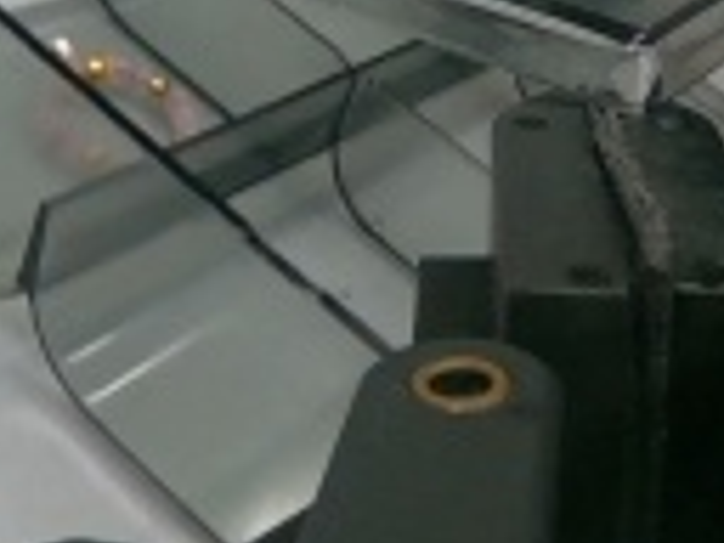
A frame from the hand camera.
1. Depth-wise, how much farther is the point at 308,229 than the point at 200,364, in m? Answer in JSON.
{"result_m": 0.05}
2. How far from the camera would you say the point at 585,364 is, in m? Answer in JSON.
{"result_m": 0.08}
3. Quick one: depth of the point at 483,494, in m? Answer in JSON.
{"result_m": 0.06}
